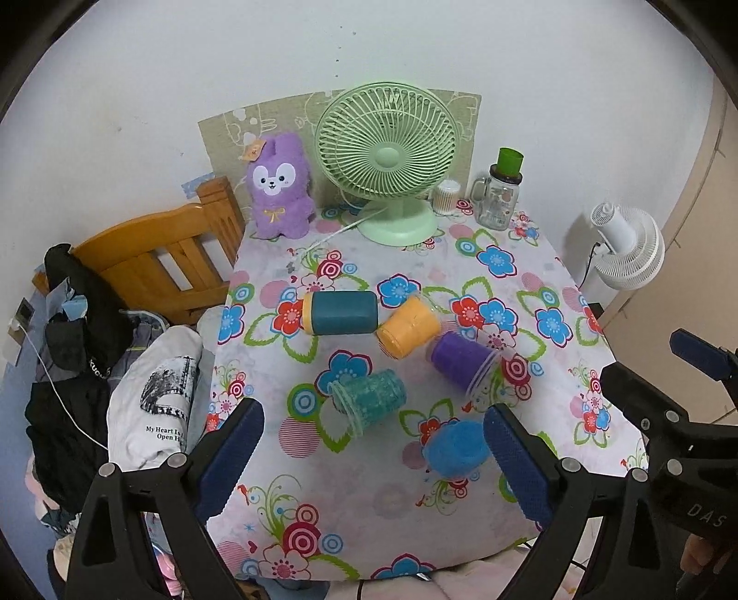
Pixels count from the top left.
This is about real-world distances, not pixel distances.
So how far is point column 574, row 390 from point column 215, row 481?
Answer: 48.9 cm
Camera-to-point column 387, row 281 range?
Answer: 50.5 cm
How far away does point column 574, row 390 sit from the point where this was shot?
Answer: 36.9 cm
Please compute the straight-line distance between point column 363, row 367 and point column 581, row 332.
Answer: 41.2 cm
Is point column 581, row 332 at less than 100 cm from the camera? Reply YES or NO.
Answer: YES
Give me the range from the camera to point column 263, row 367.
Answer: 41.6 cm
